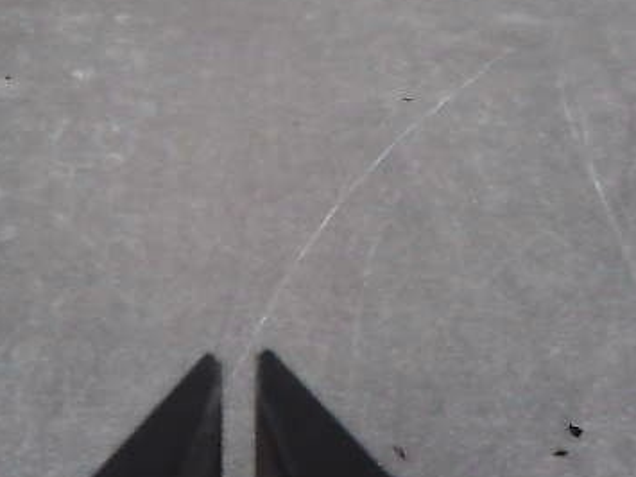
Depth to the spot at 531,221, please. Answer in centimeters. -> 38.6 centimeters
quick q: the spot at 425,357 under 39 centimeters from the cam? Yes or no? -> Yes
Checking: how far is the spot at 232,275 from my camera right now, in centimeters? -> 32.3 centimeters
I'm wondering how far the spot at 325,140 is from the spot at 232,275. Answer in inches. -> 4.8 inches
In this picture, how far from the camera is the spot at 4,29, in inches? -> 18.5 inches
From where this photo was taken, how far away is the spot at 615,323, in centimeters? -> 33.6 centimeters
